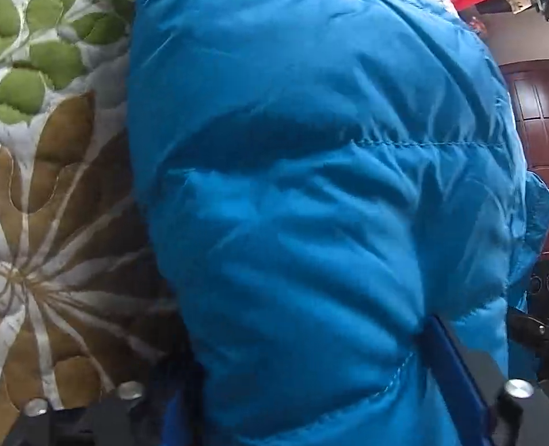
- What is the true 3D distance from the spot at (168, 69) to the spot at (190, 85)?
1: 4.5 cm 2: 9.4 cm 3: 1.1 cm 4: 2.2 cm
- 3
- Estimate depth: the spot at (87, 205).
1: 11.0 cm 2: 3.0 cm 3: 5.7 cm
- 1
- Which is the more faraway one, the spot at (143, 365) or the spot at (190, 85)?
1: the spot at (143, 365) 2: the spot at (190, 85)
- 1
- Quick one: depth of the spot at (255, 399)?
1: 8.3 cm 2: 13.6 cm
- 1
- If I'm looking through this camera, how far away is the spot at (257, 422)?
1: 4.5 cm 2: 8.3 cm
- 2
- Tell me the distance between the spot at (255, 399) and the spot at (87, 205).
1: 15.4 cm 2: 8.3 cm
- 2
